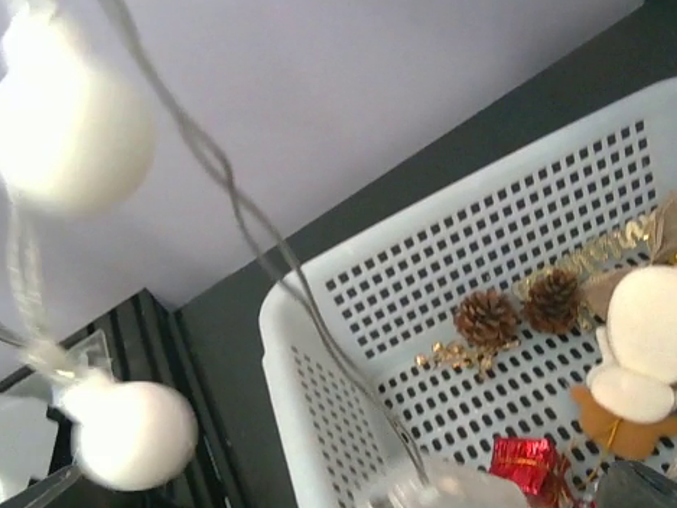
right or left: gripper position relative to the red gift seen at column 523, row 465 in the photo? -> left
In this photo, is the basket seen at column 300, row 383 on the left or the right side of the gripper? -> left
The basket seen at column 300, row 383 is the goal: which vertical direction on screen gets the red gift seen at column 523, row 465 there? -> up
